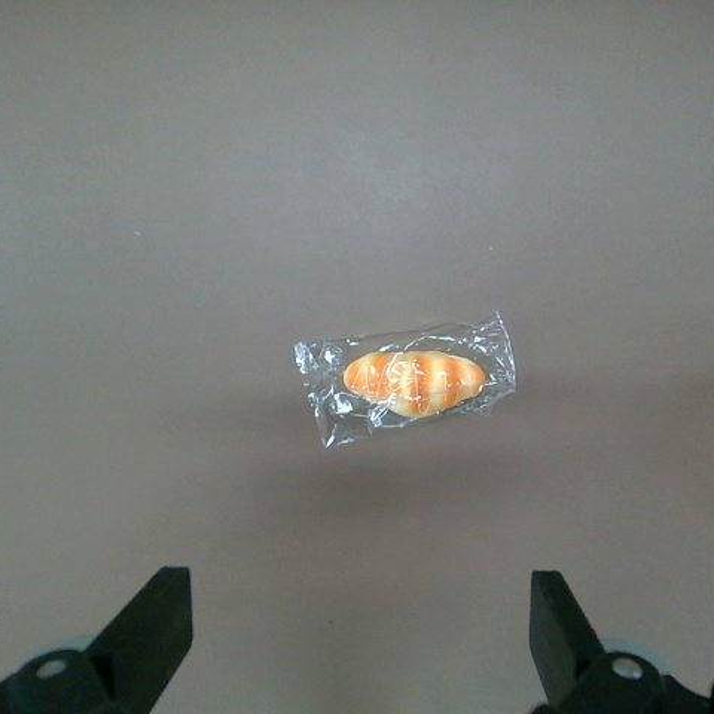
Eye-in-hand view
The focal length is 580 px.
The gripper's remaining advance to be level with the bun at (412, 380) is 37 cm.
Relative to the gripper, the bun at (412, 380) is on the right.
